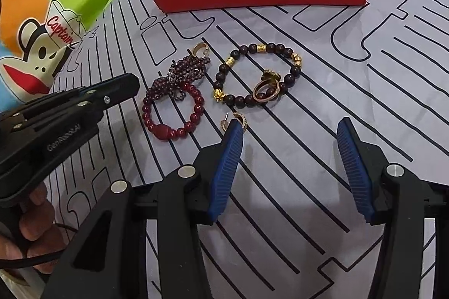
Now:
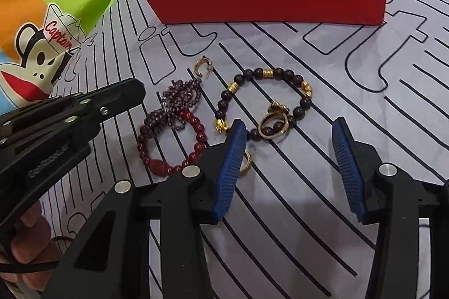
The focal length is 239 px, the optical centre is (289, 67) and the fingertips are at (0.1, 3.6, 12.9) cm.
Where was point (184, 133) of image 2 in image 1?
[184, 103]
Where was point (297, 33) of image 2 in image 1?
[288, 14]
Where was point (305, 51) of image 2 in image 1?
[294, 29]
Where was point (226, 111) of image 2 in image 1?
[223, 82]
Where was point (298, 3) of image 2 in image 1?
out of view
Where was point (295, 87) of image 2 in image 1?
[285, 59]
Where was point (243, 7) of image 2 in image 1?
out of view
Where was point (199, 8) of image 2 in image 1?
out of view
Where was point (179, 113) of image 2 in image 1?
[180, 85]
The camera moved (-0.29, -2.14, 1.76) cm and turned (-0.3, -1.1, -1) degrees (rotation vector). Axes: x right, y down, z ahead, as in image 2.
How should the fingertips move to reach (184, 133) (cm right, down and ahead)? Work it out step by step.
In image 1: (184, 103)
Lens distortion: too large to triangulate
Estimated depth ≈ 16.2 cm
Right of the camera ≈ -7.9 cm
Down from the camera ≈ 4.9 cm
From the fingertips = (right, down, depth) - fingertips = (-7.9, 4.9, 16.2) - (0.1, 3.6, 12.9) = (-8.0, 1.3, 3.3) cm
Would the fingertips close on that exact spot? no
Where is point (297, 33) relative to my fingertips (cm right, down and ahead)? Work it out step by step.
In image 1: (288, 14)
Lens distortion: small
With the camera's turn undone = (288, 14) rotated by (0.3, 1.1, 1) degrees = (294, 13)
Parallax in y = 13 - 33 = -20 px
Pixels from centre = 13 - 67 = -54 px
Depth = (focal length · move down - pixels from centre · move ahead) / parallax = (239 · (-2.14) - (-54) · 1.76) / (-20) = (-511.46 - (-95.04)) / (-20) = -416.42 / (-20) = 20.8 cm
Right of the camera = (x - centre x) · depth / focal length = (297 - 289) · 20.8 / 239 = 0.7 cm
Down from the camera = (y - centre y) · depth / focal length = (33 - 67) · 20.8 / 239 = -3.0 cm
From the fingertips = (right, down, depth) - fingertips = (0.7, -3.0, 20.8) - (0.1, 3.6, 12.9) = (0.6, -6.6, 7.9) cm
Would the fingertips close on that exact spot? no
